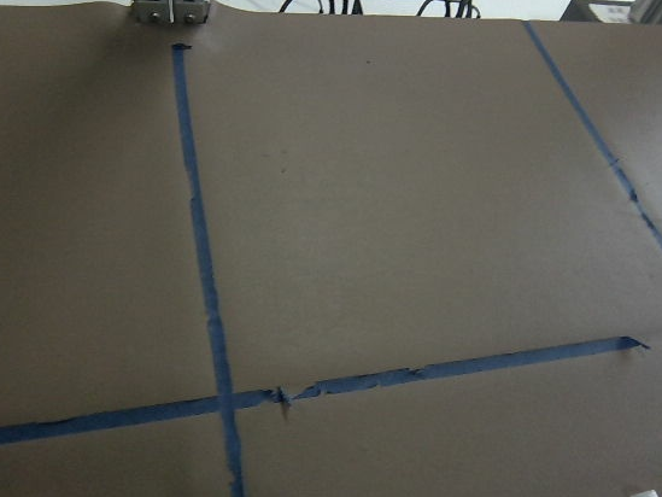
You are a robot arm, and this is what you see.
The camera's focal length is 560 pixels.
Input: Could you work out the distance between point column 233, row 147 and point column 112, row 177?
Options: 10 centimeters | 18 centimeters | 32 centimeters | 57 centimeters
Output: 10 centimeters
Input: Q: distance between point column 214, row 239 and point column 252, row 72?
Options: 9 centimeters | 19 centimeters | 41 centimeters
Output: 19 centimeters
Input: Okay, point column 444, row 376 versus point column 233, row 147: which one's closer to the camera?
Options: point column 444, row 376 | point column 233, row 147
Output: point column 444, row 376
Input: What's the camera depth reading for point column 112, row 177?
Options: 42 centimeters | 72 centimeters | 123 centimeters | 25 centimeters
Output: 42 centimeters
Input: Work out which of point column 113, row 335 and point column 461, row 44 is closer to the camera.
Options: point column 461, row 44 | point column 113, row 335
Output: point column 113, row 335
